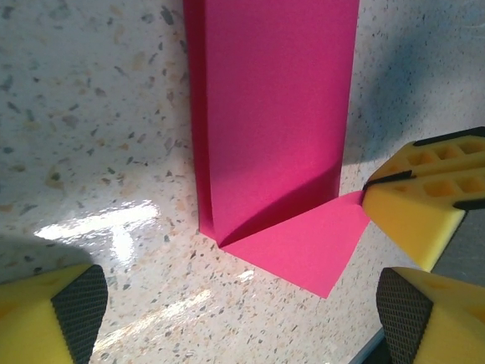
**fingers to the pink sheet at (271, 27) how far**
roughly 81 mm

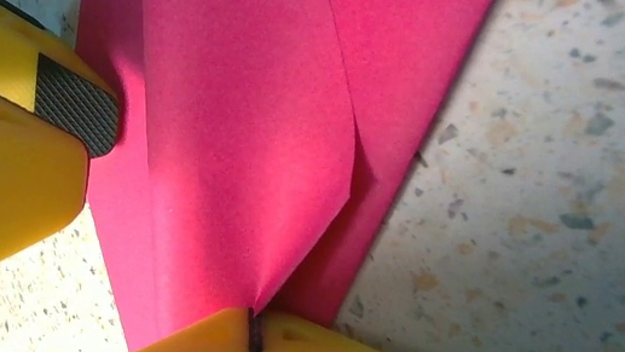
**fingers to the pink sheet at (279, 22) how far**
roughly 59 mm

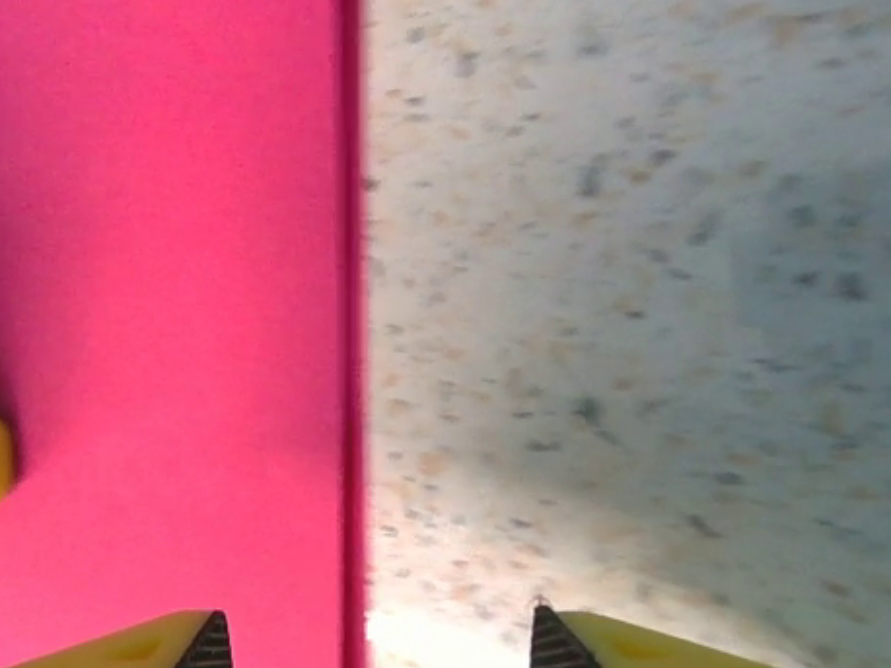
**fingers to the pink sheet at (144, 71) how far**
roughly 98 mm

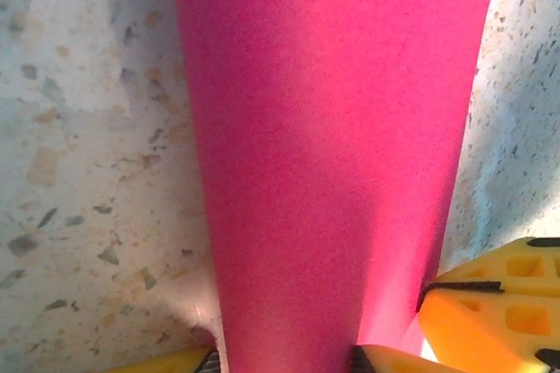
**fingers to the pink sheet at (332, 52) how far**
roughly 64 mm

